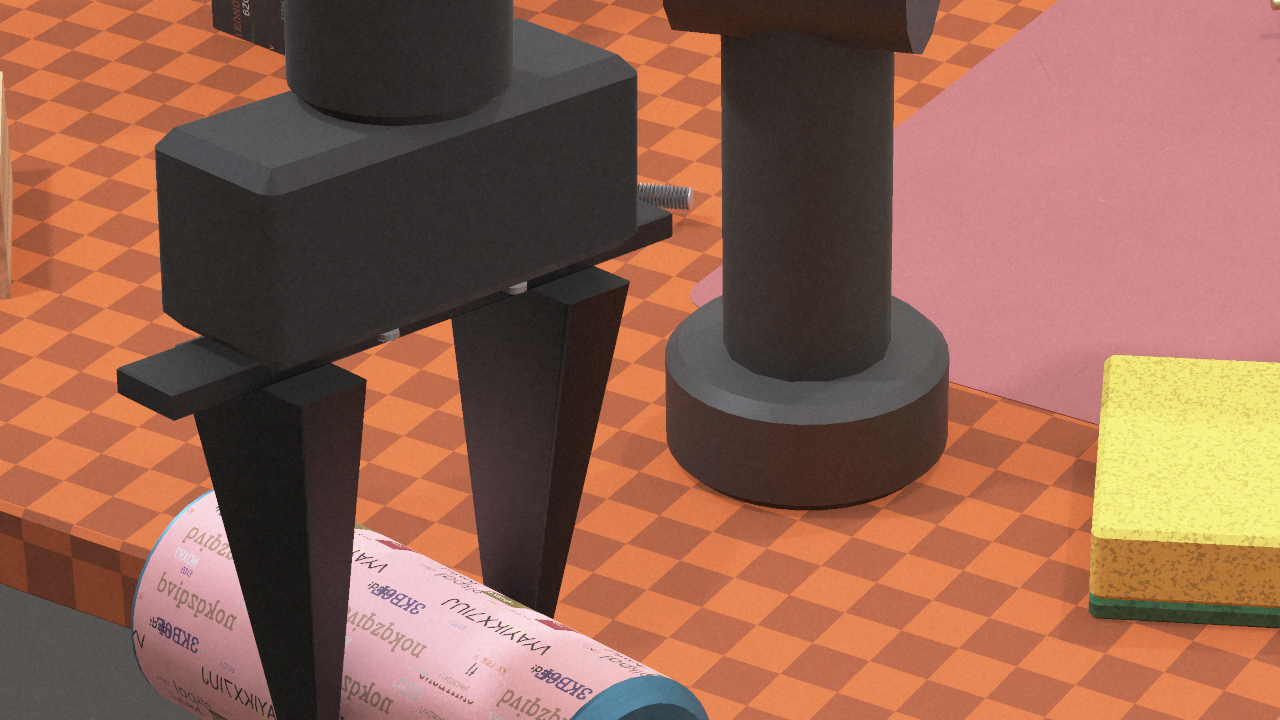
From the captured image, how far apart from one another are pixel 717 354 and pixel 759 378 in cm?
1.9

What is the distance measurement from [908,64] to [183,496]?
360 mm

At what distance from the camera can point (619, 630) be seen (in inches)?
49.14

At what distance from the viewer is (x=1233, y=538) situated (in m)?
1.231

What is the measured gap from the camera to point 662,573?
1274 mm

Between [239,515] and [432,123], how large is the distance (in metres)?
0.091

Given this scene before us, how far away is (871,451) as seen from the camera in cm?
129.2

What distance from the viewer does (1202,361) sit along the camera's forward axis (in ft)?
4.313

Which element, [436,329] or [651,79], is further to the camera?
[651,79]

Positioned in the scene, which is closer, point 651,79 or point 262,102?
point 262,102

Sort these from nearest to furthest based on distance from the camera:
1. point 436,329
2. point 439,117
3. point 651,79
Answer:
point 439,117 < point 436,329 < point 651,79

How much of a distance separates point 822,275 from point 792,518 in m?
0.072

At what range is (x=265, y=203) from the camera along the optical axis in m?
0.855

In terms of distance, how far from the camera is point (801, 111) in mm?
1254

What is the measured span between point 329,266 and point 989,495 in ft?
1.544

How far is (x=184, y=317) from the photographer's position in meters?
0.885

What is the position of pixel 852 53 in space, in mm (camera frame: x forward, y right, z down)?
(1248, 59, -85)

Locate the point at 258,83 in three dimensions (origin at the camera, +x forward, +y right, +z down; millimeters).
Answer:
(1551, -131, -95)

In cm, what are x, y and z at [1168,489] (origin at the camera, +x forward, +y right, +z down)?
(125.3, 14.7, 3.6)

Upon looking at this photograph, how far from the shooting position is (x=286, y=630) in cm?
91.4

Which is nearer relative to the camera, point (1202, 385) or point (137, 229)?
point (1202, 385)

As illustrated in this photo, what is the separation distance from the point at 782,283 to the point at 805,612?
0.096 metres

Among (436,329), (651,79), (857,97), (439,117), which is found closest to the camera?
(439,117)
